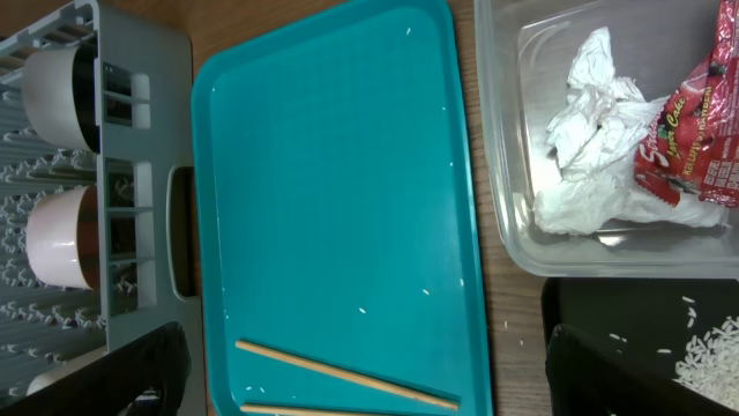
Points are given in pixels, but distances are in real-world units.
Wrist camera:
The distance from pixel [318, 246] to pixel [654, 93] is 29 cm.
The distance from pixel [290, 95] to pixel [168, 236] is 21 cm.
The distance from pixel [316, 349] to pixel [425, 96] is 26 cm.
